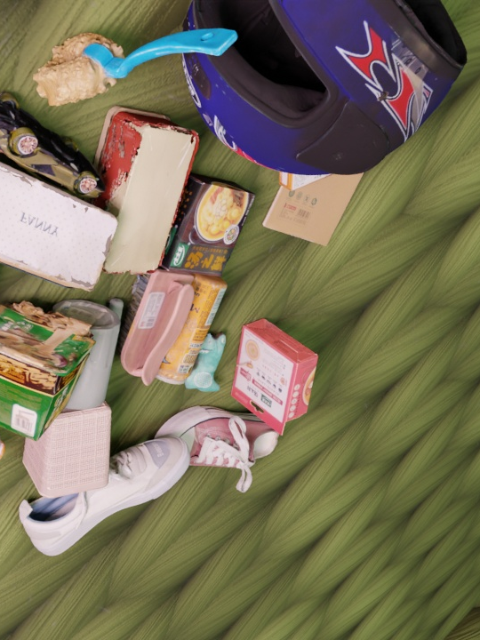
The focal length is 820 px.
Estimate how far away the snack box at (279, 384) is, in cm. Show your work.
Edges: (238, 351), (309, 401)
True size across the view: about 12.5 cm
Size in the image = sqrt((309 - 238)^2 + (401 - 351)^2) = 87 px
Distance from the camera = focal length * true size / size in the image = 820 * 12.5 / 87 = 117.8 cm
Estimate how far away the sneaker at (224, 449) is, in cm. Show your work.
Edges: (159, 427), (251, 484)
True size across the view: about 15.9 cm
Size in the image = sqrt((251 - 159)^2 + (484 - 427)^2) = 108 px
Distance from the camera = focal length * true size / size in the image = 820 * 15.9 / 108 = 120.7 cm
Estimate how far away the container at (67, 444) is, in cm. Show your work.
Edges: (65, 412), (65, 495)
True size across the view: about 10.1 cm
Size in the image = 495 - 412 = 83 px
Distance from the camera = focal length * true size / size in the image = 820 * 10.1 / 83 = 99.8 cm
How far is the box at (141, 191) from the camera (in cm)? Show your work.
Edges: (158, 114), (108, 272)
True size across the view: about 17.9 cm
Size in the image = sqrt((158 - 108)^2 + (272 - 114)^2) = 166 px
Distance from the camera = focal length * true size / size in the image = 820 * 17.9 / 166 = 88.4 cm
